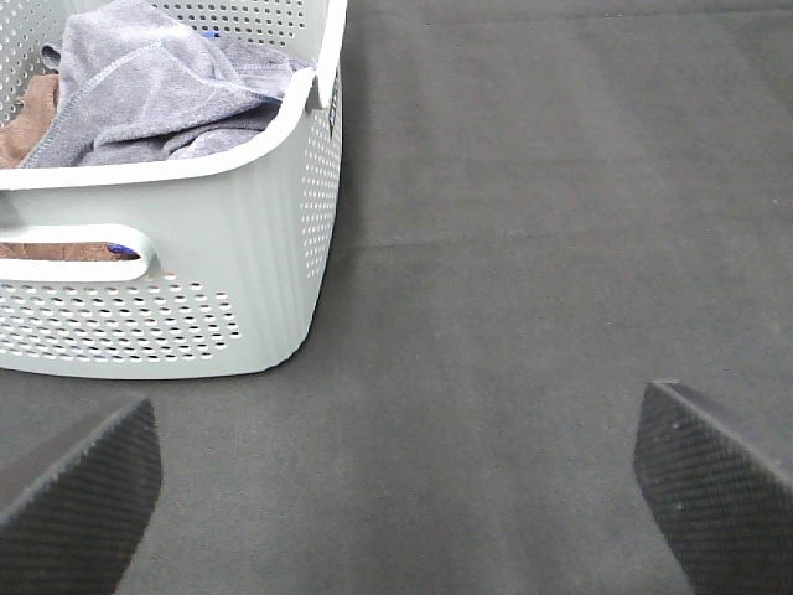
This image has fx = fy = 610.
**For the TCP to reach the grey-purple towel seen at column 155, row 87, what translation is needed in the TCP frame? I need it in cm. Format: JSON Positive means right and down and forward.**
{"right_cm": -16.5, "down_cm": -3.9, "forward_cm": 35.8}

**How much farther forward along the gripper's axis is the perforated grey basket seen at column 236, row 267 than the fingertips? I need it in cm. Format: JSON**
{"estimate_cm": 18.6}

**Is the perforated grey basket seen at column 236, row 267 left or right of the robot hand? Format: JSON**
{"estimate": "left"}

